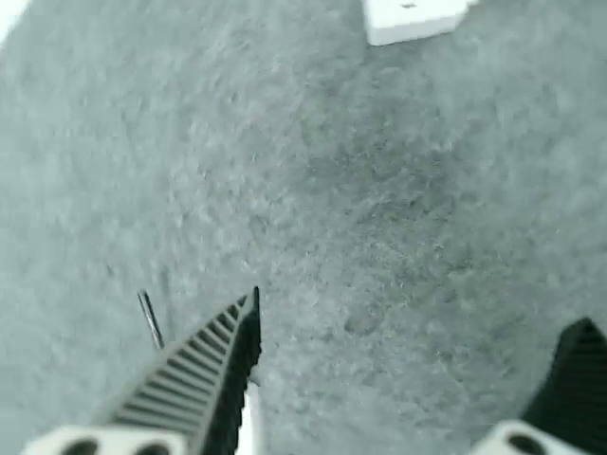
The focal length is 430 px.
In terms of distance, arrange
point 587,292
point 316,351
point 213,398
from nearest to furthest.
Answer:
point 213,398 → point 587,292 → point 316,351

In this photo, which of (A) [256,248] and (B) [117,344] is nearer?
(A) [256,248]

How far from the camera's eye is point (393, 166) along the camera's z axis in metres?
0.240

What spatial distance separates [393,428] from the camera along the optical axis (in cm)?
22.7

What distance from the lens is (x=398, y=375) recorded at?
22.9 centimetres

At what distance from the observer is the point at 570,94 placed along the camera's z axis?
0.704ft

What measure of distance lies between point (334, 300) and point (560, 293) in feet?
0.369

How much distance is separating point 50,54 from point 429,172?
30.0 centimetres

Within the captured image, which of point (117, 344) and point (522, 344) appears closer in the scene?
point (522, 344)

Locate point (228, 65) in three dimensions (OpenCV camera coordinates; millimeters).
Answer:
(-48, -106, 280)

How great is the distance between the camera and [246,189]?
268 mm

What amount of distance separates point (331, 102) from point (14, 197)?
0.256 m

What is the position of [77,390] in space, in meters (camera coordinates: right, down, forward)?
(-0.155, 0.112, 0.297)

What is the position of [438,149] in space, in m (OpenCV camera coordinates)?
(0.074, -0.043, 0.233)

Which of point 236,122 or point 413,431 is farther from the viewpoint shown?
point 236,122

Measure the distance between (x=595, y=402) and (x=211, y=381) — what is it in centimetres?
7.4

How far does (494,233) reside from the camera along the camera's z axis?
22.0cm

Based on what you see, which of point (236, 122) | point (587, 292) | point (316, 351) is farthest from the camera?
point (236, 122)

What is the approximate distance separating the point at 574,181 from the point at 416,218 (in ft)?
0.251

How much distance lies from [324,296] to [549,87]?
16.0 cm

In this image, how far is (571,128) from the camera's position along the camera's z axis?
213 millimetres

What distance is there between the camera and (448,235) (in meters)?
0.227

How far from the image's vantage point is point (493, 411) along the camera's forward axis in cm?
21.2
